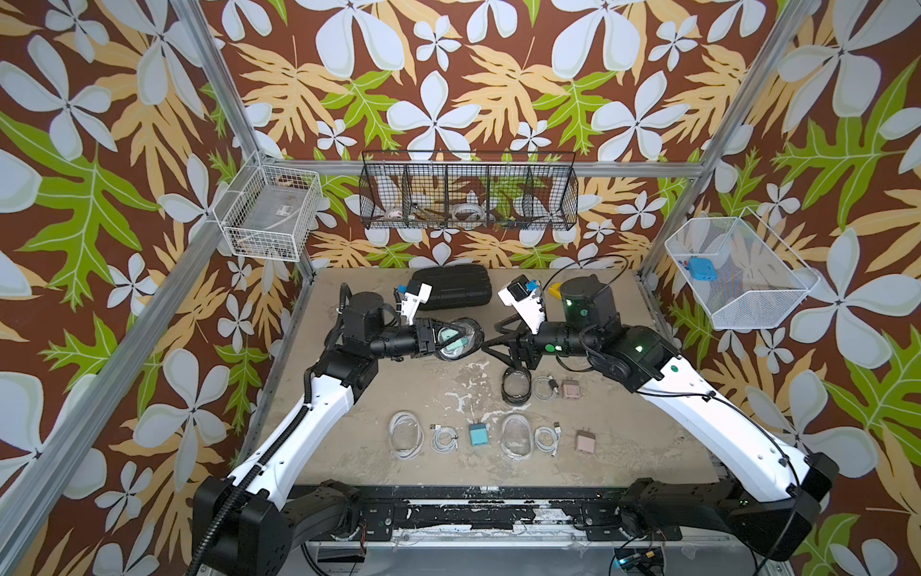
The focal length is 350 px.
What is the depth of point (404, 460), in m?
0.84
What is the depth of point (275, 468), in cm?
42.8
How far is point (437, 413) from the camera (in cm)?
92.0
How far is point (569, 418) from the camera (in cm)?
91.3
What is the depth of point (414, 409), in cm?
92.1
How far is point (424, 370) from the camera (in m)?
0.99
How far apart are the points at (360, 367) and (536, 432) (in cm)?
51.8
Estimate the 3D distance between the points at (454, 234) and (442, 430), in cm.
61.5
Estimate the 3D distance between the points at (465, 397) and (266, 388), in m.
0.57
